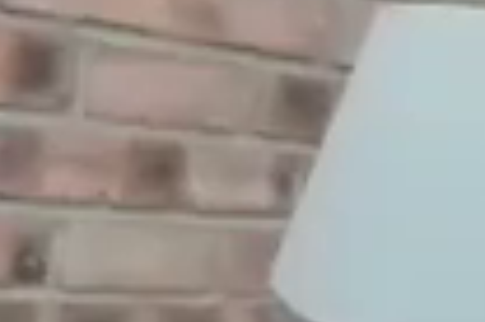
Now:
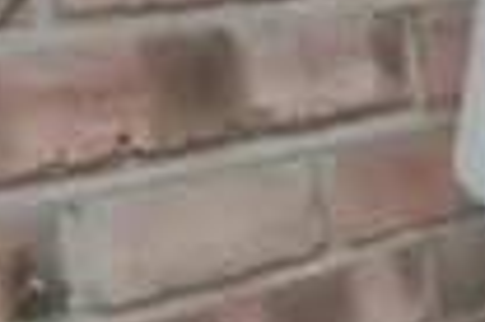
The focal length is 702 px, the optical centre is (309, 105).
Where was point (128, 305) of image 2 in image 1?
[79, 289]
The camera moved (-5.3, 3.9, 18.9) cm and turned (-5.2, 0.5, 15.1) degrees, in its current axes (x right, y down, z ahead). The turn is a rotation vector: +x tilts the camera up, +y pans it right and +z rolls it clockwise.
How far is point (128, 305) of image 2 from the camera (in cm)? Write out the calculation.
Same point in image 1: (79, 289)
Lens distortion: too large to triangulate
Depth by eye ≈ 28.1 cm
